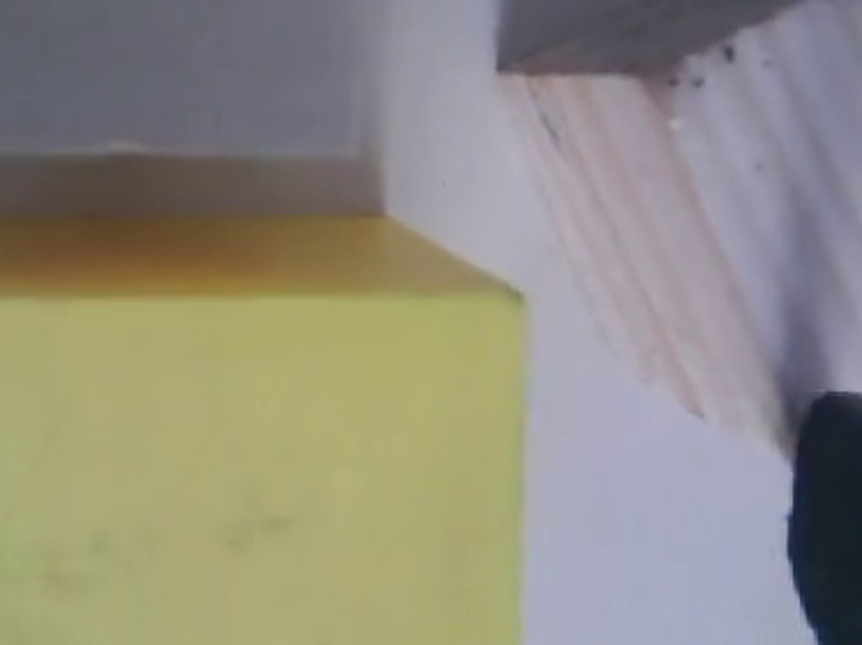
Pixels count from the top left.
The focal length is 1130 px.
Is the yellow cube positioned to the left or right of the gripper in this frame?
left
